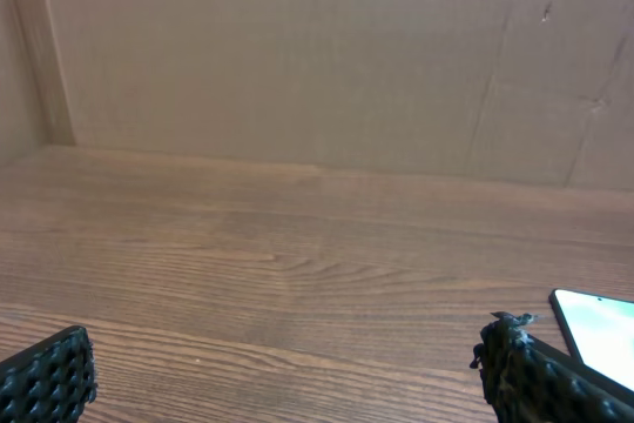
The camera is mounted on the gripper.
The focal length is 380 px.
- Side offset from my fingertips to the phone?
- Right 275 mm
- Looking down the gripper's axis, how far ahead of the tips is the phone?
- Approx. 172 mm
